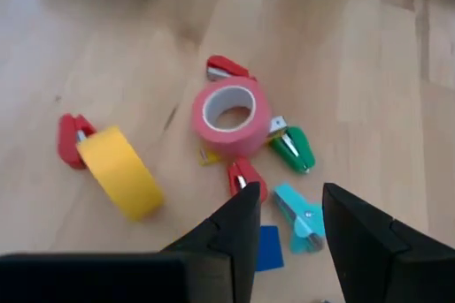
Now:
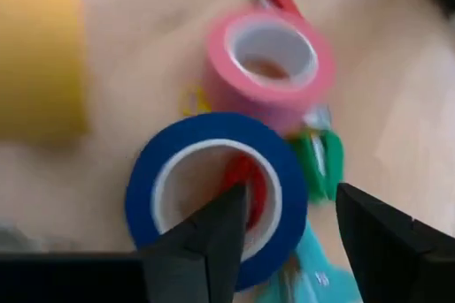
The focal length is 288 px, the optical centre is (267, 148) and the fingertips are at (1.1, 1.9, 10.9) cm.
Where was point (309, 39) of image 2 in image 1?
[245, 87]
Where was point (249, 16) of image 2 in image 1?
[207, 94]
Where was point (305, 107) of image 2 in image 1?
[266, 125]
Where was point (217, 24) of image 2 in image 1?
[194, 106]
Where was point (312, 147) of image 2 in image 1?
[283, 141]
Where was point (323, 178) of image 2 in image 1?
[298, 157]
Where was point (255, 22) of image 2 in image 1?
[212, 95]
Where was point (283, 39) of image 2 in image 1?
[232, 93]
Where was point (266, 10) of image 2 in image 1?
[216, 75]
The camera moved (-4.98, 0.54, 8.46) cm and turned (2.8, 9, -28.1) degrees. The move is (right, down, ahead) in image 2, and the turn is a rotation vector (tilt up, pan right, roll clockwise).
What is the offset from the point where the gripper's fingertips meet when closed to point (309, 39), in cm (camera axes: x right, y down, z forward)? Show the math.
Same point in image 1: (245, 87)
Lens distortion: small
Corrected for the turn = (245, 87) rotated by (-2.8, -9, 28.1) degrees = (229, 86)
Shift in x = 229 - 309 = -80 px
Pixels from centre = 229 - 267 = -38 px
Depth = (focal length × move right - pixels from centre × move ahead) / shift = (288 × (-4.98) - (-38) × 8.46) / (-80) = (-1434.24 - (-321.48)) / (-80) = -1112.76 / (-80) = 13.9 cm
Right of the camera = (x - centre x) × depth / focal length = (309 - 267) × 13.9 / 288 = 2.0 cm
Down from the camera = (y - centre y) × depth / focal length = (39 - 148) × 13.9 / 288 = -5.3 cm
From the fingertips = (right, down, depth) - fingertips = (2.0, -5.3, 13.9) - (1.1, 1.9, 10.9) = (0.9, -7.2, 3.0) cm
Is that point where the fingertips would close? no
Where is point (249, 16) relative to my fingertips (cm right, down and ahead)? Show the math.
Same point in image 1: (207, 94)
Lens distortion: small
Corrected for the turn = (207, 94) rotated by (-2.8, -9, 28.1) degrees = (191, 73)
Shift in x = 191 - 249 = -58 px
Pixels from centre = 191 - 267 = -76 px
Depth = (focal length × move right - pixels from centre × move ahead) / shift = (288 × (-4.98) - (-76) × 8.46) / (-58) = (-1434.24 - (-642.96)) / (-58) = -791.28 / (-58) = 13.6 cm
Right of the camera = (x - centre x) × depth / focal length = (249 - 267) × 13.6 / 288 = -0.8 cm
Down from the camera = (y - centre y) × depth / focal length = (16 - 148) × 13.6 / 288 = -6.2 cm
From the fingertips = (right, down, depth) - fingertips = (-0.8, -6.2, 13.6) - (1.1, 1.9, 10.9) = (-1.9, -8.1, 2.7) cm
Is that point where the fingertips would close? no
